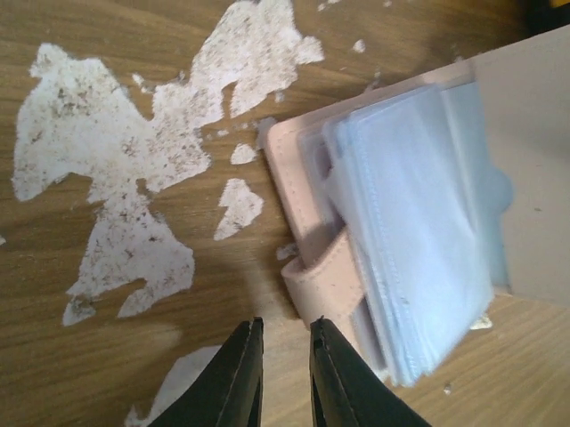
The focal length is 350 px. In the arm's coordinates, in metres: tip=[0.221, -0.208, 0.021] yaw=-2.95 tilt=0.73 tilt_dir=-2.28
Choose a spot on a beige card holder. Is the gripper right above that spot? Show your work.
Beige card holder: at (523, 77)
Spot straight below the gripper: (260, 328)
Gap right in the picture ≈ 0.077 m
Gap up in the picture ≈ 0.079 m
Picture right, in the arm's axes = (cos(yaw), sin(yaw)) = (cos(-2.95), sin(-2.95)) = (-0.982, -0.190)
Picture up, in the arm's axes = (-sin(yaw), cos(yaw)) = (0.190, -0.982)
Move = gap right × picture right + gap up × picture up = 0.077 × (-0.982, -0.190) + 0.079 × (0.190, -0.982) = (-0.061, -0.092) m
Target = tip + move = (0.221, -0.208) + (-0.061, -0.092) = (0.160, -0.300) m
Length of the move = √((-0.061)² + (-0.092)²) = 0.110 m
Lined up (within 0.02 m)? 0.110 ≥ 0.02, so no
